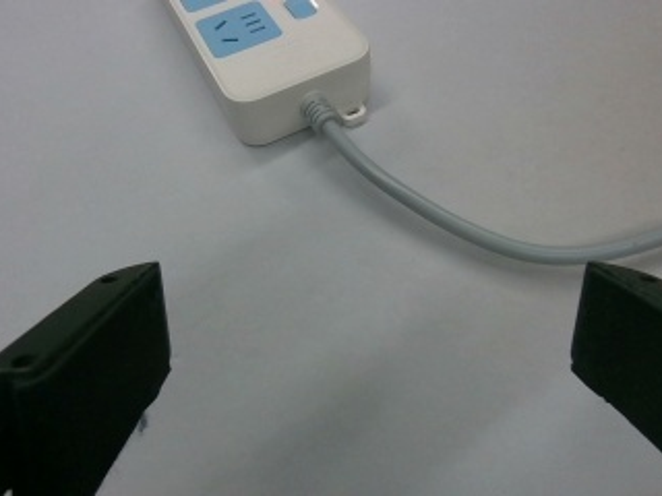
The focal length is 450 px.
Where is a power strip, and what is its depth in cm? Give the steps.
Position in the image: (278, 48)
Opposite edges: (203, 72), (369, 72)
Size in pixels = 369 - 203 = 166 px
Physical size ~ 7.5 cm
Depth = focal length * physical size / size in pixels = 450 * 7.5 / 166 = 20.3 cm
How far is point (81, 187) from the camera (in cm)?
20.9
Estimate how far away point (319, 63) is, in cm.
19.9
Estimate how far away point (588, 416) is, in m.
0.148
